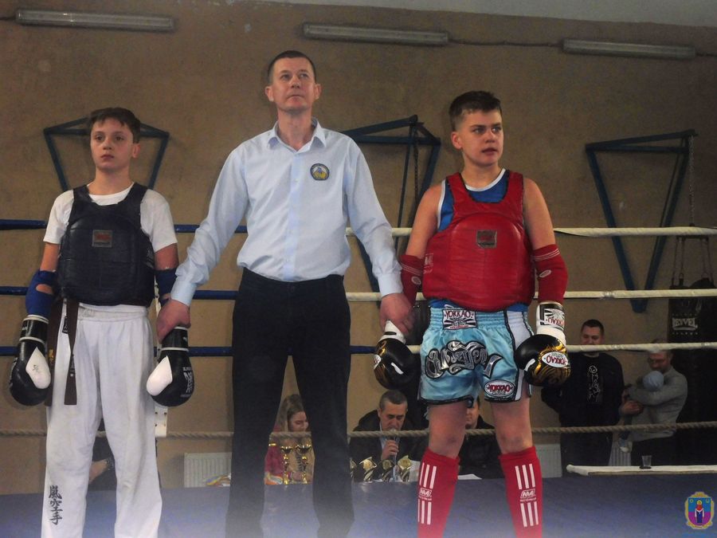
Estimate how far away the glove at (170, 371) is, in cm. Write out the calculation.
Edges: (187, 328), (159, 404)
Actual span ~ 26.9 cm
Apparent span = sqrt((187 - 159)**2 + (404 - 328)**2) = 81 px
Focal length ~ 1360 px
Depth = focal length * actual span / apparent span = 1360 * 26.9 / 81 = 451.7 cm
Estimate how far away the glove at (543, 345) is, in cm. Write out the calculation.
Edges: (539, 303), (548, 386)
Actual span ~ 26.8 cm
Apparent span = sqrt((548 - 539)**2 + (386 - 303)**2) = 83 px
Depth = focal length * actual span / apparent span = 1360 * 26.8 / 83 = 439.1 cm
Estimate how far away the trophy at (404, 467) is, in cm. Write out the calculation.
Edges: (407, 455), (403, 482)
Actual span ~ 15.6 cm
Apparent span = sqrt((407 - 403)**2 + (482 - 455)**2) = 27 px
Depth = focal length * actual span / apparent span = 1360 * 15.6 / 27 = 785.8 cm
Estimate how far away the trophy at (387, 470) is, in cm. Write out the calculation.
Edges: (388, 459), (388, 482)
Actual span ~ 13.2 cm
Apparent span = 482 - 459 = 23 px
Depth = focal length * actual span / apparent span = 1360 * 13.2 / 23 = 780.5 cm
